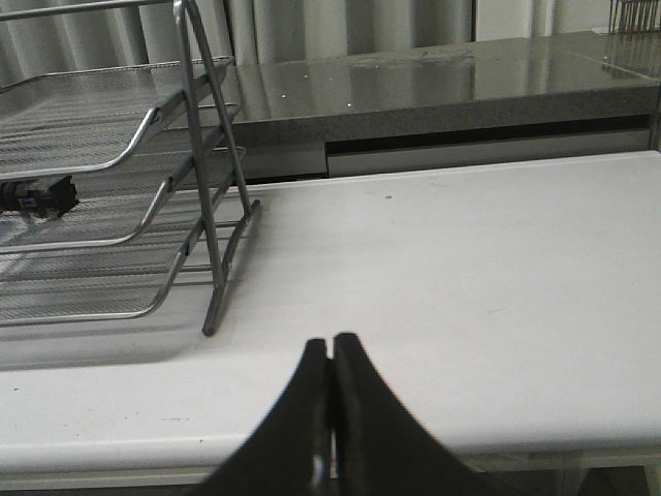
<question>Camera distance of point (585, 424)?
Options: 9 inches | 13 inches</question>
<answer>13 inches</answer>
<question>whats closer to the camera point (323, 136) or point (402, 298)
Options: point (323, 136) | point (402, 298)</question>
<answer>point (402, 298)</answer>
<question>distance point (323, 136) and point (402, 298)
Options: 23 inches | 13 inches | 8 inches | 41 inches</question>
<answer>13 inches</answer>
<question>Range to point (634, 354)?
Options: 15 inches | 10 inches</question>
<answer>15 inches</answer>
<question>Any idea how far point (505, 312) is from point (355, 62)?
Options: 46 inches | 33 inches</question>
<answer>33 inches</answer>
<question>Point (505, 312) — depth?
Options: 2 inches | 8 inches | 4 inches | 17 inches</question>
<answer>17 inches</answer>
